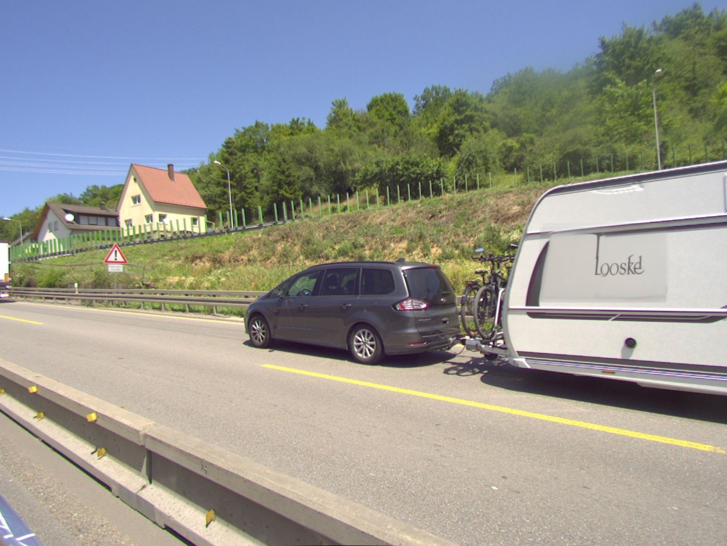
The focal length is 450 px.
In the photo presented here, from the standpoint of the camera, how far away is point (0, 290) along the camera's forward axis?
27724 mm

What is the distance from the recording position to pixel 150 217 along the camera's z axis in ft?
180

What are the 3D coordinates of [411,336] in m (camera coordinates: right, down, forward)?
(0.75, 0.95, 7.03)

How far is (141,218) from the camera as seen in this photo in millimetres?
55537

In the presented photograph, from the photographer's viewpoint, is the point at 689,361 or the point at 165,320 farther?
the point at 165,320

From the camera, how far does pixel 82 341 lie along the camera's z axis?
10964 mm

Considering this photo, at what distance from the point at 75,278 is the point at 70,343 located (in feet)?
75.6

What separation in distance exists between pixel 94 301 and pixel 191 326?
13542 mm

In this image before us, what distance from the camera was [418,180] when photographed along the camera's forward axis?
1336 inches

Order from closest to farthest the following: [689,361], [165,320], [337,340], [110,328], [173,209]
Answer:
[689,361] → [337,340] → [110,328] → [165,320] → [173,209]

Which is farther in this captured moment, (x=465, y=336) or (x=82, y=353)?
(x=82, y=353)

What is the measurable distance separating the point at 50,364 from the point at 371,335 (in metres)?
5.77

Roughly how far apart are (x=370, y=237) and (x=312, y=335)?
49.5 ft

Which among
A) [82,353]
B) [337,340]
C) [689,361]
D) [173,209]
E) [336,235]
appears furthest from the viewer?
[173,209]

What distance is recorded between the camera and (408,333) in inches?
272

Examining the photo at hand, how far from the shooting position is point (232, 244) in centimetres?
2972

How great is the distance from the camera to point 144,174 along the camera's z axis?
5665 centimetres

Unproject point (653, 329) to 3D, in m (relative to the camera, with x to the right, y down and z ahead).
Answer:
(2.95, 0.56, 4.71)

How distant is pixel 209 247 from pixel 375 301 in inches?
1014

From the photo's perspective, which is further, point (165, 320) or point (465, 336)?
point (165, 320)

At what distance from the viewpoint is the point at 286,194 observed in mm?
54248

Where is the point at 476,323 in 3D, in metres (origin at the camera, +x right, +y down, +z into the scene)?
(1.58, 0.68, 6.38)

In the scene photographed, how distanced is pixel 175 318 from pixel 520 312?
44.8 feet
